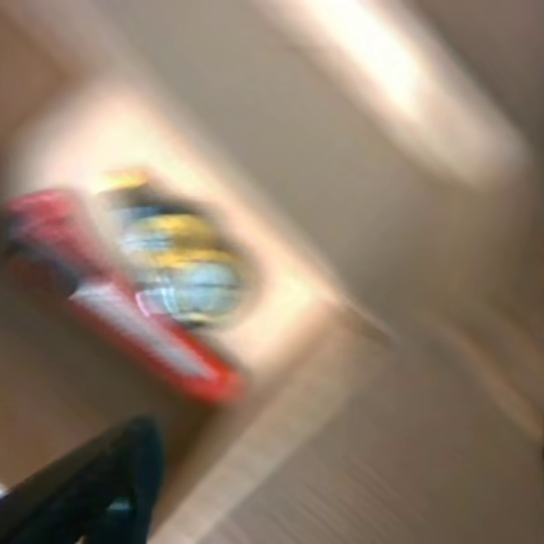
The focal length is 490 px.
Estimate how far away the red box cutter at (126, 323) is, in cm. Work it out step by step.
Real span ~ 14.0 cm
Endpoints: (13, 200), (194, 397)
Span in the image = sqrt((194 - 13)**2 + (397 - 200)**2) = 268 px
Distance = focal length * real span / span in the image = 490 * 14.0 / 268 = 25.6 cm
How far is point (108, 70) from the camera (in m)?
0.252
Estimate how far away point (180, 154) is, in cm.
26.0
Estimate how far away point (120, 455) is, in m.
0.078
